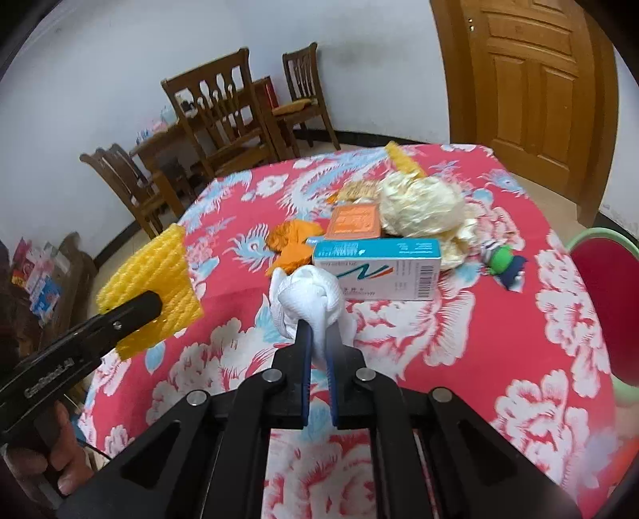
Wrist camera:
In this image, the snack packet at (358, 187) is behind the orange box at (355, 221) by roughly 8.8 cm.
Out of the cream crumpled paper wad at (418, 208) and the orange wrapper at (293, 239), the one further from the camera is the orange wrapper.
The difference in camera distance, the spot at (408, 100) minus the white crumpled tissue at (309, 299), is 107.4 cm.
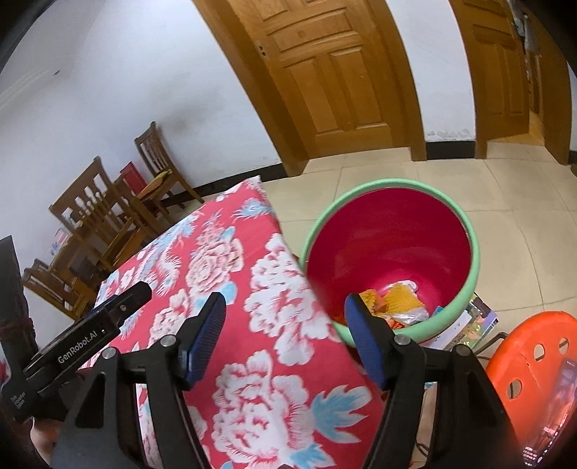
In this image, the bin at (391, 267) is behind the spot at (462, 218) by roughly 20.0 cm.
Out of the spot at (396, 102) and the spot at (348, 140), the one further from the camera is the spot at (348, 140).
The difference in camera distance, the spot at (326, 324) minus the spot at (441, 388), is 14.2 cm.
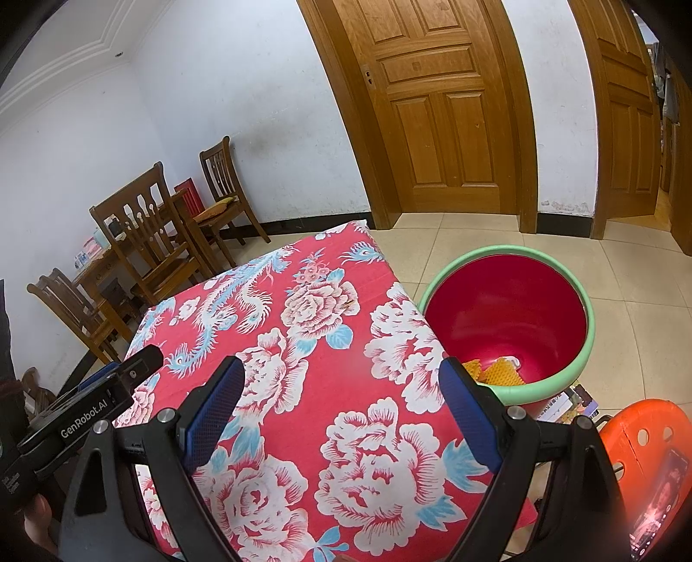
In this image, the spot at (239, 193) is behind the spot at (398, 67) by roughly 72.2 cm.
Out of the spot at (298, 172) and the spot at (501, 221), the one further from the camera is the spot at (298, 172).
